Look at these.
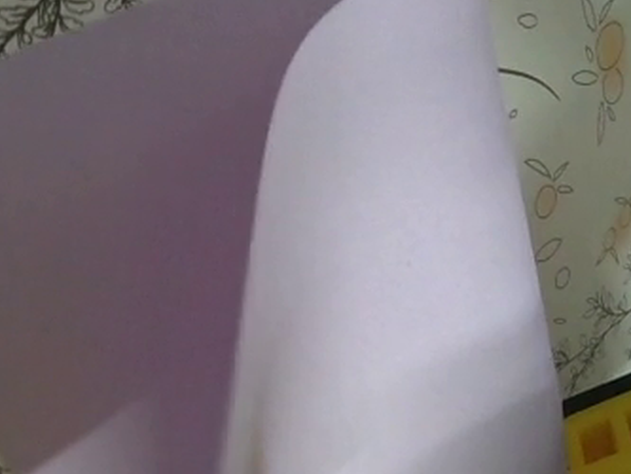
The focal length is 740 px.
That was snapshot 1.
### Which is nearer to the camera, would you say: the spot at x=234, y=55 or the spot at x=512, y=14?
spot at x=234, y=55

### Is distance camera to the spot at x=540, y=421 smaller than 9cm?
no

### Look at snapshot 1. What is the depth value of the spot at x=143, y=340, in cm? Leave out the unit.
10

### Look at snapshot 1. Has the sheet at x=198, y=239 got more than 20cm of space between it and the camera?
no

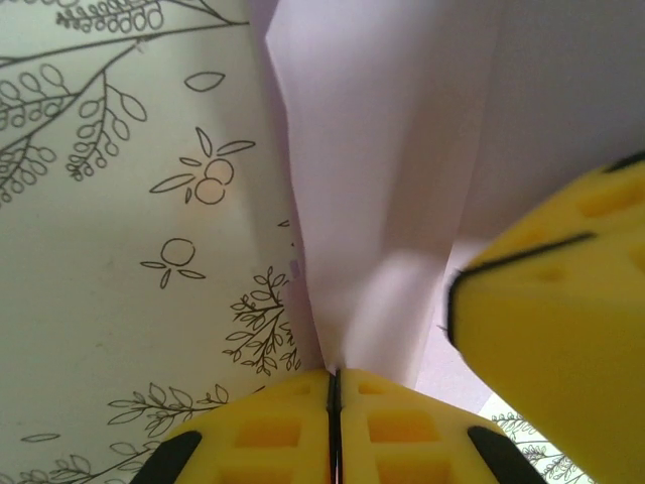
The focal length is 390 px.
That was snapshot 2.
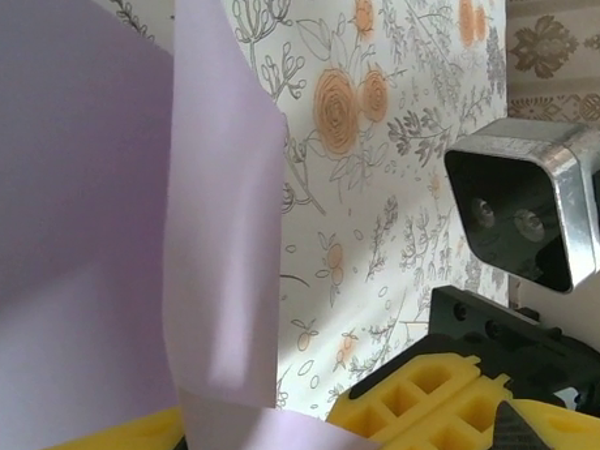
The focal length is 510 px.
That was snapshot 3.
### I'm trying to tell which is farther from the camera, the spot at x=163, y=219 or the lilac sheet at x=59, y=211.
spot at x=163, y=219

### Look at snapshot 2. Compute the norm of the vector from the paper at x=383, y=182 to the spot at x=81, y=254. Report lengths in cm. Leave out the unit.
6

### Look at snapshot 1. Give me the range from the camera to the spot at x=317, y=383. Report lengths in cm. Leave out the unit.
10

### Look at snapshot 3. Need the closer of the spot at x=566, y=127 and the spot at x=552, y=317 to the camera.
spot at x=566, y=127

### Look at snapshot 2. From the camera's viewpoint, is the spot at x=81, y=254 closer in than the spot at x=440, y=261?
yes

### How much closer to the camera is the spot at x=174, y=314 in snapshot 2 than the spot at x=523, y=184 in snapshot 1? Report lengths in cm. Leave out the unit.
10

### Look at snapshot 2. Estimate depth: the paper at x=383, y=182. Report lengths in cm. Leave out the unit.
8

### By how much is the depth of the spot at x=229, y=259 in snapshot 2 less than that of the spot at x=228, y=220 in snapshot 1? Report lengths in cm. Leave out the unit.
3

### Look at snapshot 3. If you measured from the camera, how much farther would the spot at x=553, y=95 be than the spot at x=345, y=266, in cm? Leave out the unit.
31

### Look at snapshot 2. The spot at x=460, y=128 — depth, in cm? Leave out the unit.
8

